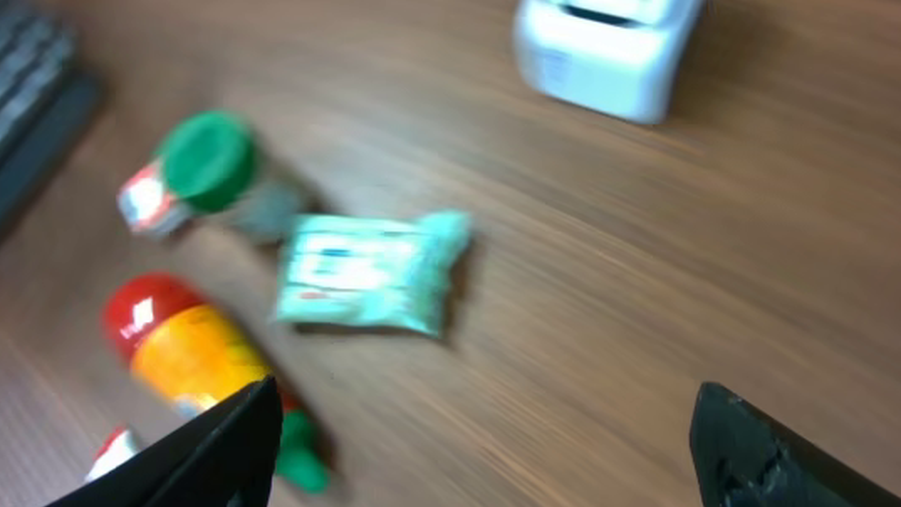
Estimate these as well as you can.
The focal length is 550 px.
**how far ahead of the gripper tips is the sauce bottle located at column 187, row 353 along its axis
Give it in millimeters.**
181 millimeters

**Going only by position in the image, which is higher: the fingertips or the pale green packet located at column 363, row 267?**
the pale green packet located at column 363, row 267

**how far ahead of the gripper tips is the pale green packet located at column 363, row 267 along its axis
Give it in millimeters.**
221 millimeters

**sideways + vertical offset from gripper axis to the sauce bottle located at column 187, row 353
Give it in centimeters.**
17.7 centimeters left, 13.7 centimeters down

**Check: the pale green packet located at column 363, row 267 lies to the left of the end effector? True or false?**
true

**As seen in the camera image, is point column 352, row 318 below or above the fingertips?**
above

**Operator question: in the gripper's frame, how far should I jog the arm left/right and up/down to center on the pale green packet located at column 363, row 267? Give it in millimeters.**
78 millimeters left, 102 millimeters down

